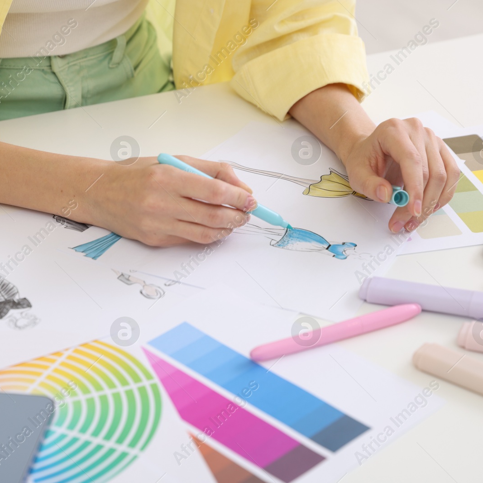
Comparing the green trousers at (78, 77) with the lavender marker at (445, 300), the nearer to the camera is the lavender marker.
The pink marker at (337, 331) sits 0.548 m from the camera.
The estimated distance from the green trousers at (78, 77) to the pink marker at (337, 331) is 0.369 m.
